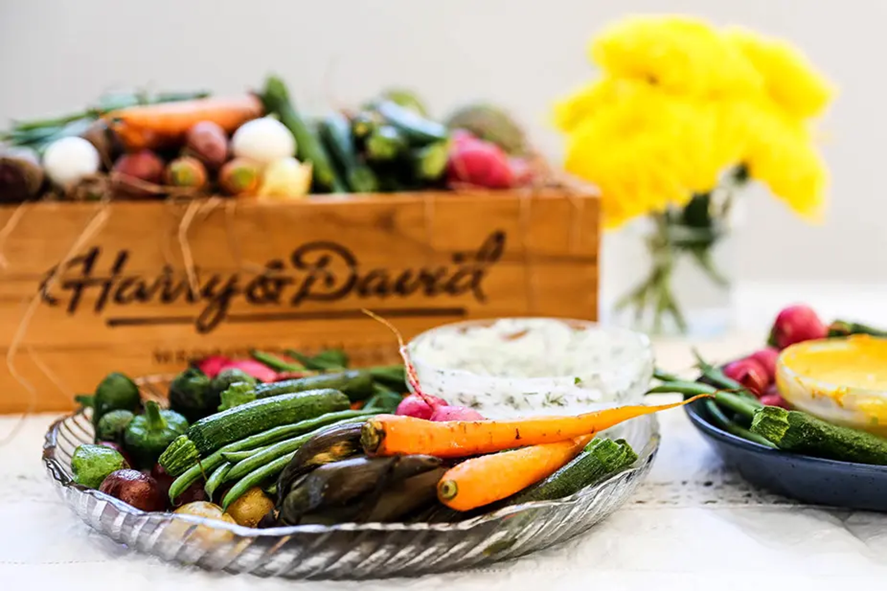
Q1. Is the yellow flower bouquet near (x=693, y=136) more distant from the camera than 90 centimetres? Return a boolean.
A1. True

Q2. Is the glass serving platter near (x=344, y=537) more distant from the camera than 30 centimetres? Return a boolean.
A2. True

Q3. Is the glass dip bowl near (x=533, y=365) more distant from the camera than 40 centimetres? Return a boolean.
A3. True

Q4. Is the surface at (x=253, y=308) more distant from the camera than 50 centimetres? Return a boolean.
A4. True

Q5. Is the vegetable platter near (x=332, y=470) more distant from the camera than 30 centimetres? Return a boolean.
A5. True

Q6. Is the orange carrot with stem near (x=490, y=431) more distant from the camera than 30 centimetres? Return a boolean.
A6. True

